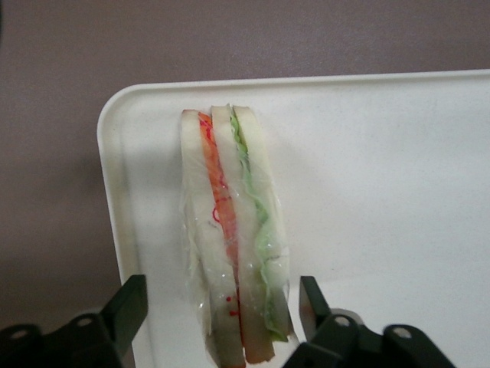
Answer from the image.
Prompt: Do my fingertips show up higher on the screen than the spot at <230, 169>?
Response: no

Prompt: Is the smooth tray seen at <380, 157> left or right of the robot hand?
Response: right

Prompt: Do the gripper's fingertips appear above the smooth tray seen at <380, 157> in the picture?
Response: no

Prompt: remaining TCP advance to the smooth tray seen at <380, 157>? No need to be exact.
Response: 0.06 metres

